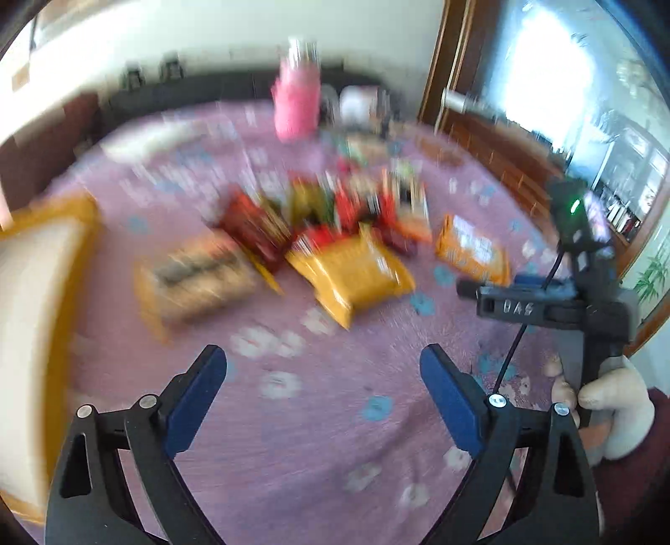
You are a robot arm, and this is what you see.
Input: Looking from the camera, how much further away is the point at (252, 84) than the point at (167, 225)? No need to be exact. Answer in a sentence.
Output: It's 87cm deeper.
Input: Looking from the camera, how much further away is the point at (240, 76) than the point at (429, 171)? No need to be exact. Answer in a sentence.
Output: It's 66cm deeper.
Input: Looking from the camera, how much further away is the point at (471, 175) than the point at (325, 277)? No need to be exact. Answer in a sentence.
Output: It's 25cm deeper.
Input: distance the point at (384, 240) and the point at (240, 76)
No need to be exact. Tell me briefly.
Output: Somewhere around 143cm.
